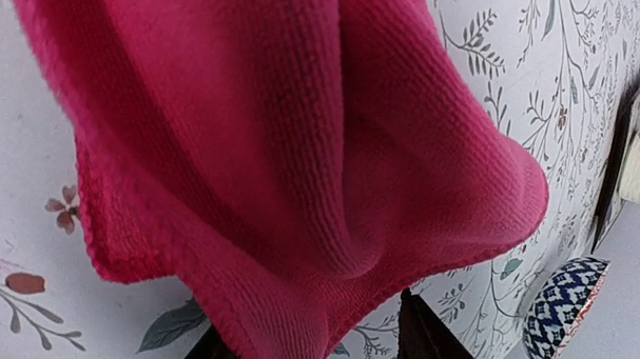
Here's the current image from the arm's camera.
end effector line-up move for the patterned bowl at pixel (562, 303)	right by 0.184 m; down by 0.123 m
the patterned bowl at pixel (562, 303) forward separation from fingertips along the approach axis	0.071 m
